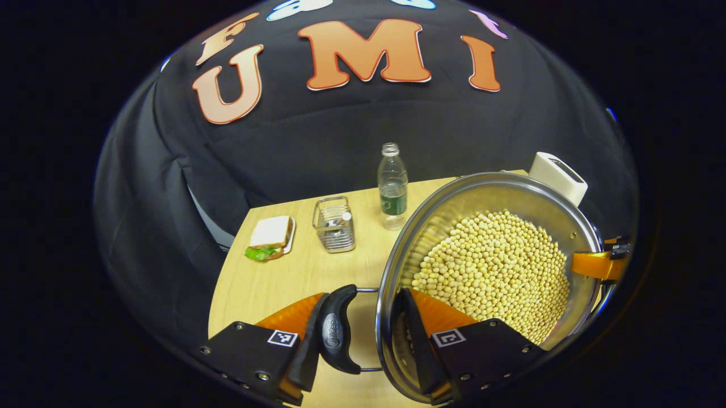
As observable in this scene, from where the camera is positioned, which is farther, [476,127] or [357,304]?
[476,127]

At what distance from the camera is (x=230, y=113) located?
1.452 ft

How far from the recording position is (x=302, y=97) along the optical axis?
44.6cm

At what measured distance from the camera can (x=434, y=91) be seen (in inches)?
17.22

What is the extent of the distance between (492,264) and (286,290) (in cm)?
39.0

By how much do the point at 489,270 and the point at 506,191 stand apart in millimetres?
105

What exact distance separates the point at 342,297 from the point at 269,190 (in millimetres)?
746

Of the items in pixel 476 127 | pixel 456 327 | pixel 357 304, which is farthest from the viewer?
pixel 476 127

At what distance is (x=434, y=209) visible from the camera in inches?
6.30

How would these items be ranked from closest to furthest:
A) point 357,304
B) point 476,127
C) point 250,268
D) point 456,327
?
point 456,327 → point 357,304 → point 250,268 → point 476,127

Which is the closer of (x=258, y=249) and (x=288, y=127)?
(x=258, y=249)

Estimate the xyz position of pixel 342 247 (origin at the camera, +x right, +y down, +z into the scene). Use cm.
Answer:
(-4.4, 10.3, 40.5)

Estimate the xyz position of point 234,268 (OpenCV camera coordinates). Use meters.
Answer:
(-0.365, 0.199, 0.398)

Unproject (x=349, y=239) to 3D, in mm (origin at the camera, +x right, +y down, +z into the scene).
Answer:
(-28, 81, 402)

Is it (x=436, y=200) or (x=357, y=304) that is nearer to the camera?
(x=436, y=200)

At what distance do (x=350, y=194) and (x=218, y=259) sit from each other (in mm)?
772

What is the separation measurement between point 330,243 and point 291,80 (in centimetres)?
54.8

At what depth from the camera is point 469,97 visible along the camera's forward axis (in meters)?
0.44

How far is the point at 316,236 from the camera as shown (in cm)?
46.7

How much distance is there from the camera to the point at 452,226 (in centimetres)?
18.7

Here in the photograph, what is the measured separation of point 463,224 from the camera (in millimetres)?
189

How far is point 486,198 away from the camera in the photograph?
17.5 centimetres

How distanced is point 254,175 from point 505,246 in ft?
2.72
